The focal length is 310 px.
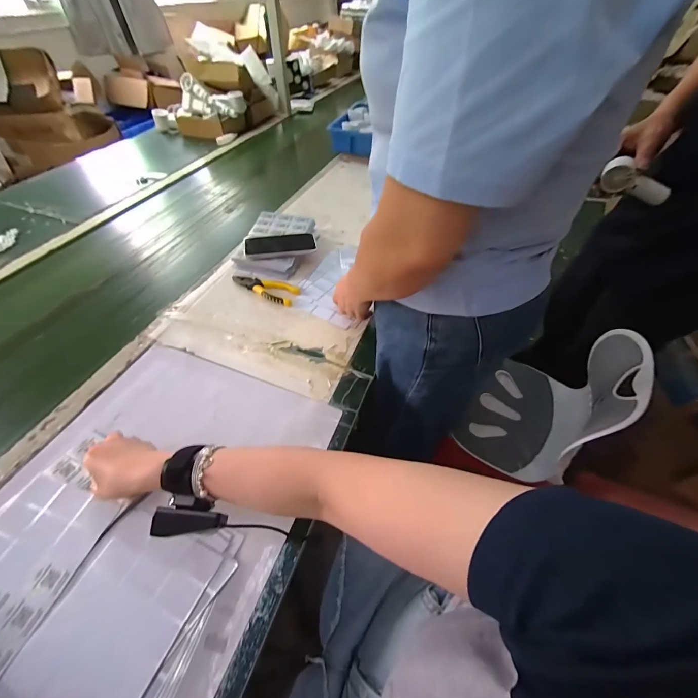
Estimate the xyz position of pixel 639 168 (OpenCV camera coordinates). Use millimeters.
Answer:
(483, -298, 515)

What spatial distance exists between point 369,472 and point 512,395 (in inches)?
28.04

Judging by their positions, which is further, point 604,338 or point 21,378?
point 604,338

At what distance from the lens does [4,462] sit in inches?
17.24

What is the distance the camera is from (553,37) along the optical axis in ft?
0.58

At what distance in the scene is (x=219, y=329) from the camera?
1.973 ft

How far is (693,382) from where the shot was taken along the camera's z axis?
2.702ft

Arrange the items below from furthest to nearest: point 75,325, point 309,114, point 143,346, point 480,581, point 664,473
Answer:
point 309,114, point 664,473, point 75,325, point 143,346, point 480,581

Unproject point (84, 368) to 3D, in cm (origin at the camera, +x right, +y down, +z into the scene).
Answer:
(-57.4, 4.2, 67.3)

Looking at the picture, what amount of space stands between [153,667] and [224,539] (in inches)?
4.64

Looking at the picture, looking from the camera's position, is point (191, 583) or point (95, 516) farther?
point (95, 516)

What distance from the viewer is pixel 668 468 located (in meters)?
0.93

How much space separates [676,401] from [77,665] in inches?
51.41

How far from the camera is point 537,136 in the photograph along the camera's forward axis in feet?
0.67

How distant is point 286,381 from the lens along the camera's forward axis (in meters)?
0.53

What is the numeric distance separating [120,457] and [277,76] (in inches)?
66.20

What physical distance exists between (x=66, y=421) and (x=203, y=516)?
1.096 feet

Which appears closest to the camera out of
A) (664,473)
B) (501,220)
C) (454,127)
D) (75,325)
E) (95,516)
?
(454,127)

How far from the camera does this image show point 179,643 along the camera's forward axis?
12.46 inches

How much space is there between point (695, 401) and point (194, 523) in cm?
118.4

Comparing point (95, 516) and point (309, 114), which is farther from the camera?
point (309, 114)

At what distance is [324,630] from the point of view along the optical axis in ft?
1.52

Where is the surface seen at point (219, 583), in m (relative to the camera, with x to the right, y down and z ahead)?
(-0.149, 0.270, 0.352)
